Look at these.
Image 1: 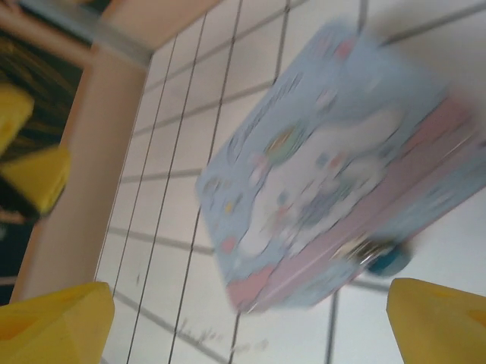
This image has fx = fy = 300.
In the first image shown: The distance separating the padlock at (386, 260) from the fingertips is 132 mm.
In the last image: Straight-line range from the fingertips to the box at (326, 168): 102 mm.
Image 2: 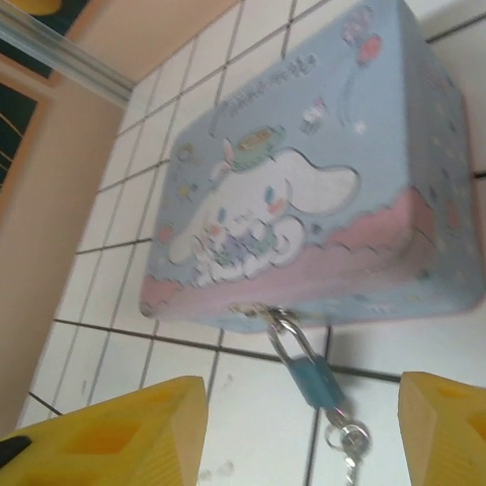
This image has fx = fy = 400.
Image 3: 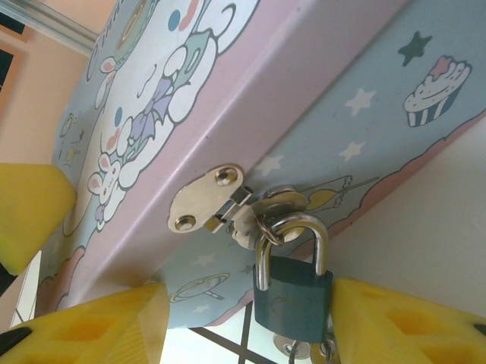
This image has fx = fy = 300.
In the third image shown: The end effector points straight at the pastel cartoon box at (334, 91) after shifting 17 mm right and 62 mm up.
